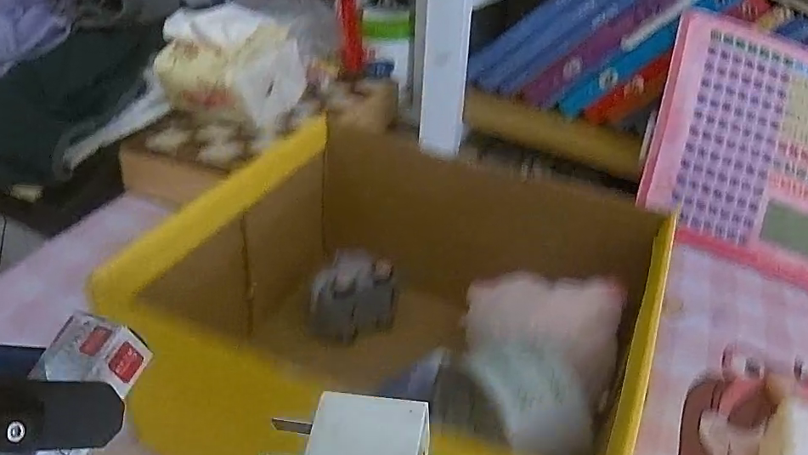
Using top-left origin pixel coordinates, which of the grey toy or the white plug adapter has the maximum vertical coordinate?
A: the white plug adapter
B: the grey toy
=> A
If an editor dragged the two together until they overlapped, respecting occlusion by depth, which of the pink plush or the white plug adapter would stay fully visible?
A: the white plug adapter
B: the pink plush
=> A
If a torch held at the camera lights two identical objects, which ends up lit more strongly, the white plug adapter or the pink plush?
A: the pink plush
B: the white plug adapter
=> B
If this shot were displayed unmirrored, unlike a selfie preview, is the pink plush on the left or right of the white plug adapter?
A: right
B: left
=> A
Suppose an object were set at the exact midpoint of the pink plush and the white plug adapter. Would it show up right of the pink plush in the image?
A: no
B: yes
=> A
